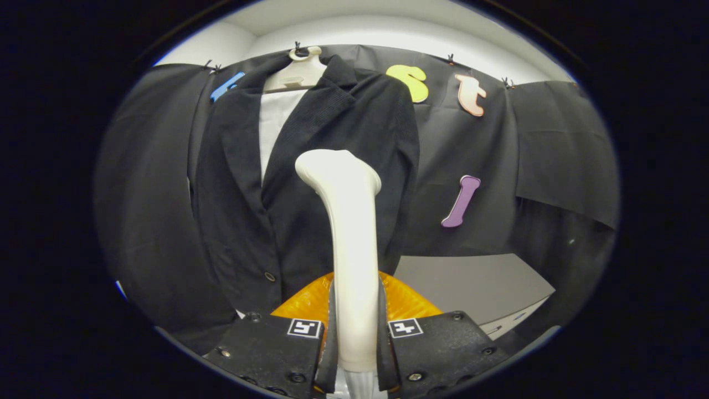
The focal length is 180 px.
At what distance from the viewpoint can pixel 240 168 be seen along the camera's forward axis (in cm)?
21.1

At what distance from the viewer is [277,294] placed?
0.248 metres

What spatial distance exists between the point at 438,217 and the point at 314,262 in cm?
67.5

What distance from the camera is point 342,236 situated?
0.114 m

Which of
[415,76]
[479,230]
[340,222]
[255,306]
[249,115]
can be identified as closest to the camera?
[340,222]

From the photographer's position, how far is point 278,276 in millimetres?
251

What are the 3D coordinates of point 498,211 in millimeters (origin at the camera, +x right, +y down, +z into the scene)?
(728, 56, 721)

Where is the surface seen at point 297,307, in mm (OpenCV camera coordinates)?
(-35, 68, 79)

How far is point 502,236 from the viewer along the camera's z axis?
740 mm

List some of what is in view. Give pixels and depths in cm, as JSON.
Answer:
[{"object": "hanging jacket", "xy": [292, 196], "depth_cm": 24.1}, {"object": "steamer", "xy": [350, 244], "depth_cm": 11.1}]

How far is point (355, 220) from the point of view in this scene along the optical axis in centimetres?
11.7

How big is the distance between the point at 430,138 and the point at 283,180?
0.648m

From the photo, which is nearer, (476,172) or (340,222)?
(340,222)

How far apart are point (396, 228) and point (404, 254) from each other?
61.0 centimetres

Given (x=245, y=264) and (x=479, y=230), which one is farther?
(x=479, y=230)

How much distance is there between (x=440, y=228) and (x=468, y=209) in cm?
18.6

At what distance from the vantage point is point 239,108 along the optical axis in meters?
0.196

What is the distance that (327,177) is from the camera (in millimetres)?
126
